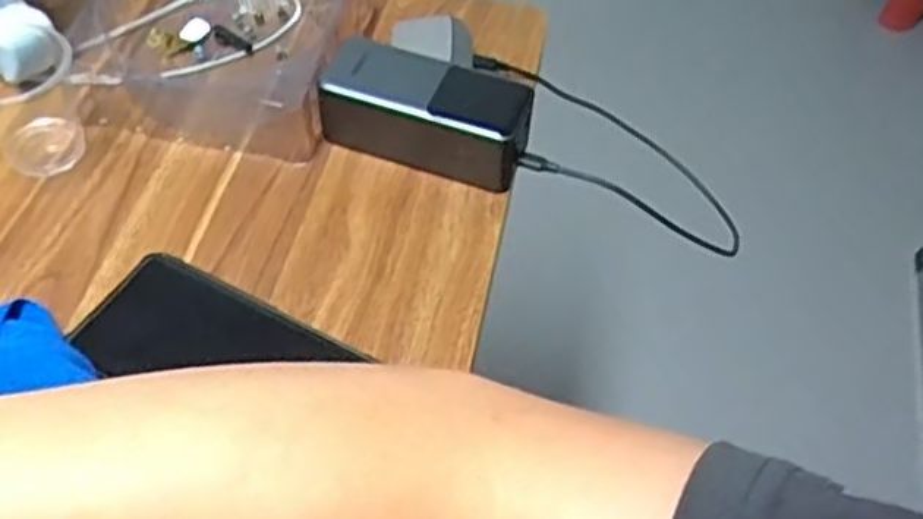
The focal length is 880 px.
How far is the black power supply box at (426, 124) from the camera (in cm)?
57.2
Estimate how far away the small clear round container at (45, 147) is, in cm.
56.2
